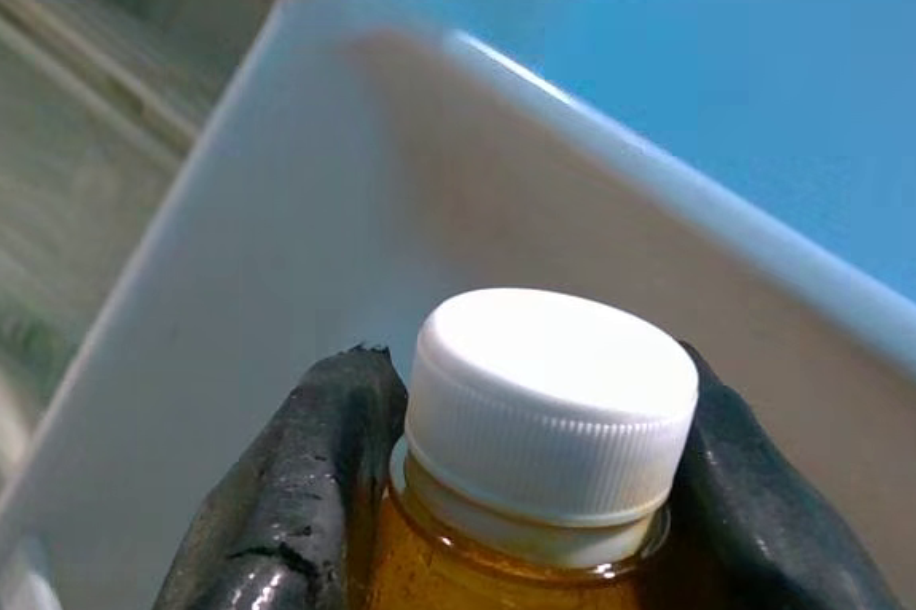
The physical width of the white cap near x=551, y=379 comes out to 1.1in.
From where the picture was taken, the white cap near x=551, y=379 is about 2.4in away.
